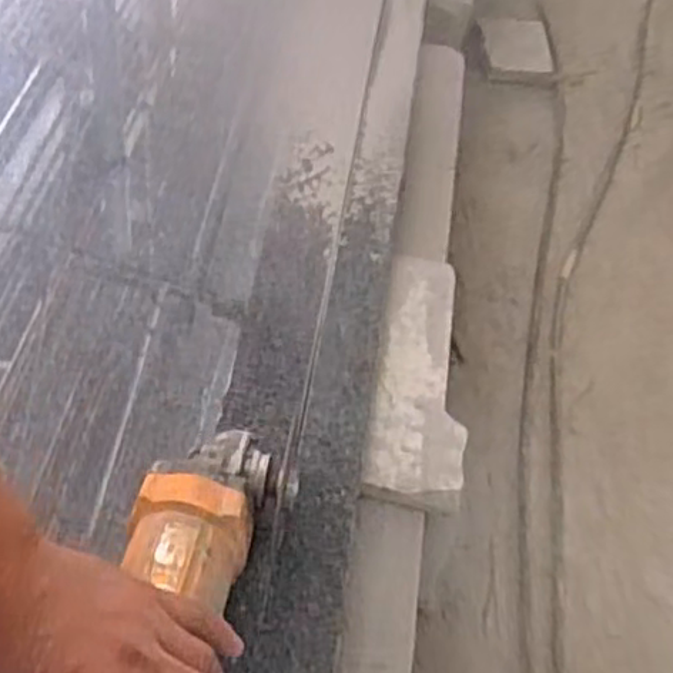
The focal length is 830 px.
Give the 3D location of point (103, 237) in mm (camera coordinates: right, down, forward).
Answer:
(-214, -91, 733)

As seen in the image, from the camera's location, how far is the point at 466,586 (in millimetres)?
812

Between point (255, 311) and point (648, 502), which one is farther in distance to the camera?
point (648, 502)

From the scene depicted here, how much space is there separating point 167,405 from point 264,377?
8.2cm

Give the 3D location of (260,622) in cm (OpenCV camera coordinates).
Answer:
(-5.3, 18.5, 56.5)

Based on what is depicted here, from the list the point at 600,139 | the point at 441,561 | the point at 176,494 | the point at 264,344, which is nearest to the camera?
the point at 176,494

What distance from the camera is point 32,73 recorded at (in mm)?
834

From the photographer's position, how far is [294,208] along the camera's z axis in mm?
784

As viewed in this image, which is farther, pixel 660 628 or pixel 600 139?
pixel 600 139

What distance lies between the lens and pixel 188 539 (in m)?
0.481

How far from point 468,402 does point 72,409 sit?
45.4 centimetres

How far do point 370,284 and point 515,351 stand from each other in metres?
0.289

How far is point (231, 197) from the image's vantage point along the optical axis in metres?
0.789

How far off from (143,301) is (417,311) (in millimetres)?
246

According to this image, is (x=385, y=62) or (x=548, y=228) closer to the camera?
(x=385, y=62)

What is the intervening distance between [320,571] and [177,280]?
0.274 m

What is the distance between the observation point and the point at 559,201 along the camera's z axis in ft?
3.661

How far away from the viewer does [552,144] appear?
117.2 cm

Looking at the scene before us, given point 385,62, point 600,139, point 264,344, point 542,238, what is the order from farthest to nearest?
point 600,139 > point 542,238 > point 385,62 > point 264,344

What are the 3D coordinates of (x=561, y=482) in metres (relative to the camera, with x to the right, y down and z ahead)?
(0.218, 0.141, 0.896)

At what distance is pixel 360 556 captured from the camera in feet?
2.143

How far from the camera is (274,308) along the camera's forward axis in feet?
2.342

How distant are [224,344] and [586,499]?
41.6 cm
